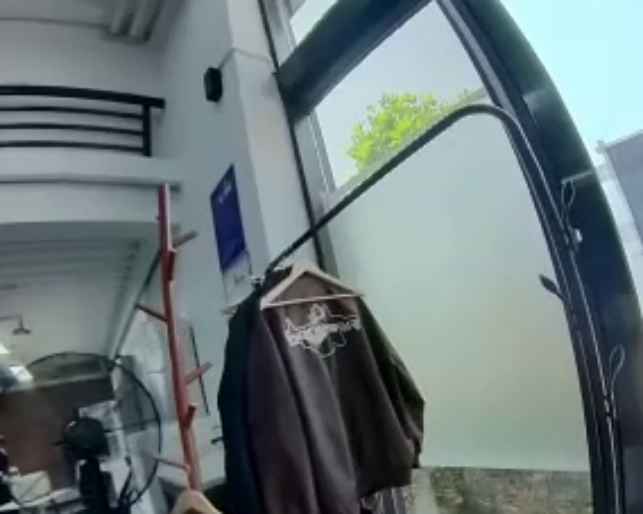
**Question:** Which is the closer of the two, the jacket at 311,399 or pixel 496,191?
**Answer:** That's the jacket at 311,399.

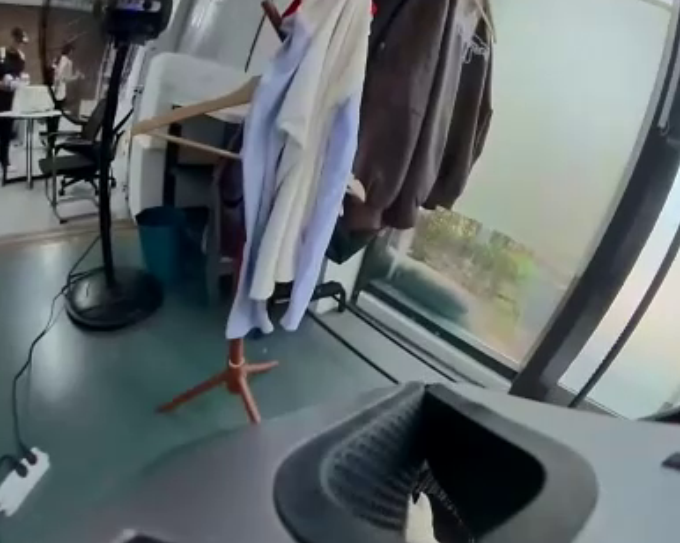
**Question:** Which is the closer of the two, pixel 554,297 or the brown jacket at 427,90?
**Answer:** That's the brown jacket at 427,90.

